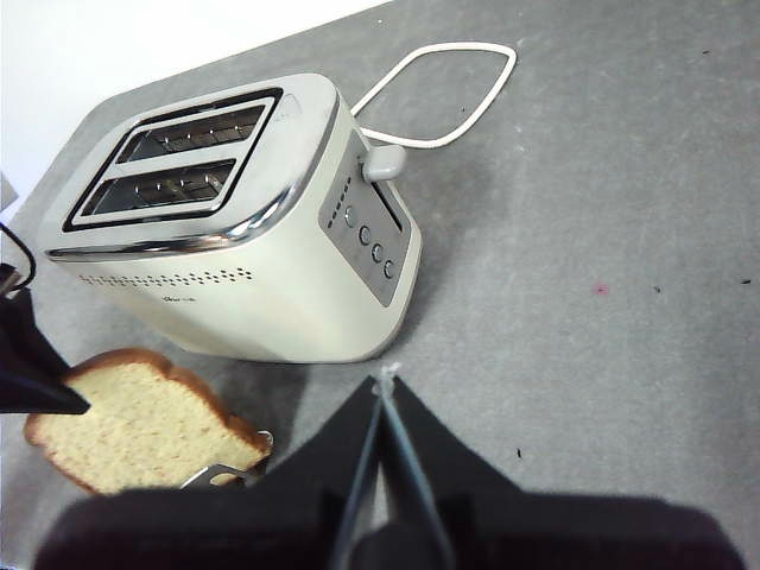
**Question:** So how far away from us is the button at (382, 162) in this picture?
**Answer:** 36.0 centimeters

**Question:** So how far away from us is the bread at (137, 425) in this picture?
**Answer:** 34.1 centimeters

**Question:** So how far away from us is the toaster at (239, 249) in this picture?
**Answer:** 31.5 centimeters

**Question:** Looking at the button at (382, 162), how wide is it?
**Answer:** 2.8 centimeters

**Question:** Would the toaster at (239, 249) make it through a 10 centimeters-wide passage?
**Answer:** no

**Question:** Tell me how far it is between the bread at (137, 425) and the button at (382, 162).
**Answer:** 23.3 centimeters

